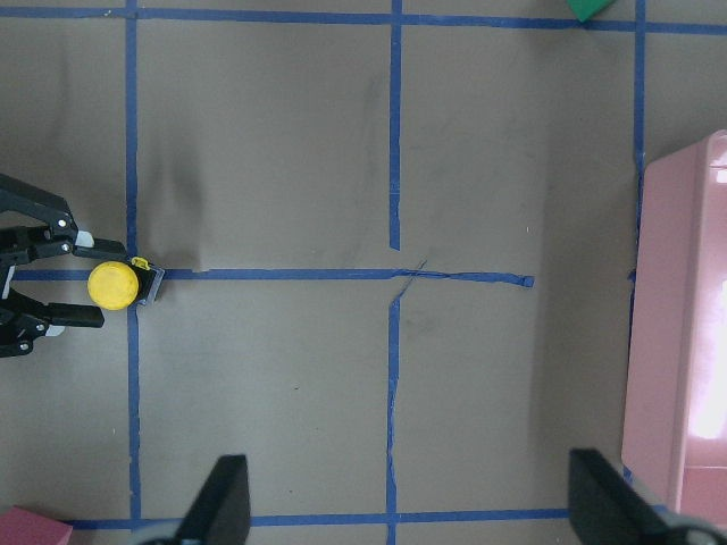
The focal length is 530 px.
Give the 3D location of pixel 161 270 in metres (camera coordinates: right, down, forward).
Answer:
(-0.183, -0.003, 0.476)

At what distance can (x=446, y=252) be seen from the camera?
501mm

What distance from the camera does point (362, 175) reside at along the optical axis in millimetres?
493

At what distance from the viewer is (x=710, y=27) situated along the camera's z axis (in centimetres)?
50.3

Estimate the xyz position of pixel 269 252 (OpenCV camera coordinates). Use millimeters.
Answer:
(-89, -20, 491)

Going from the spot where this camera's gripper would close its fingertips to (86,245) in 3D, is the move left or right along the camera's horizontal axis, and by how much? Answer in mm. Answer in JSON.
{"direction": "left", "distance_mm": 210}

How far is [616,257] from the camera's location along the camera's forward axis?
510 millimetres

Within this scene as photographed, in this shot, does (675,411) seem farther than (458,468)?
No

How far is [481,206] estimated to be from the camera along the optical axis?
500 mm

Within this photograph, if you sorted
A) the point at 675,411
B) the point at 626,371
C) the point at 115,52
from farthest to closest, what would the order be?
the point at 626,371 → the point at 115,52 → the point at 675,411

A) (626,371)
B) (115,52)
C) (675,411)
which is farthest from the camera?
(626,371)

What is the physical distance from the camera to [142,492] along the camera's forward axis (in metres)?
0.496

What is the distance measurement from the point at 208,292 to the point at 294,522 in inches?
9.27

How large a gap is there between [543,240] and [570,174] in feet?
0.223

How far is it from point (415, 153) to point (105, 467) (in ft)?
1.356

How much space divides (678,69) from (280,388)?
48.8cm

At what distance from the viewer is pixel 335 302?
0.497 m

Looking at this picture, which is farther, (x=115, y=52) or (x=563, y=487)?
(x=563, y=487)

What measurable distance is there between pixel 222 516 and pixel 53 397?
452 mm

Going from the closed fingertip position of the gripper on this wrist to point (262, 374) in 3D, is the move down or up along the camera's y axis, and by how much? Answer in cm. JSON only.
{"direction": "down", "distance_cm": 3.6}

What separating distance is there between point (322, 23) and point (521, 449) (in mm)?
446

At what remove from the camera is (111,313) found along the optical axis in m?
0.486

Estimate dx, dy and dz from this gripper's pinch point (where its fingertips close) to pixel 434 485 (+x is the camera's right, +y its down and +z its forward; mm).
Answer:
(55, 147, 351)

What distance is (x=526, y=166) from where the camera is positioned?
0.501m

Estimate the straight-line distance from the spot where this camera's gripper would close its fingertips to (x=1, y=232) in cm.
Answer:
33.5

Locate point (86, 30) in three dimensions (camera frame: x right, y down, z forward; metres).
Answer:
(-0.250, -0.220, 0.472)

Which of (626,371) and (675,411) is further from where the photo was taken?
(626,371)
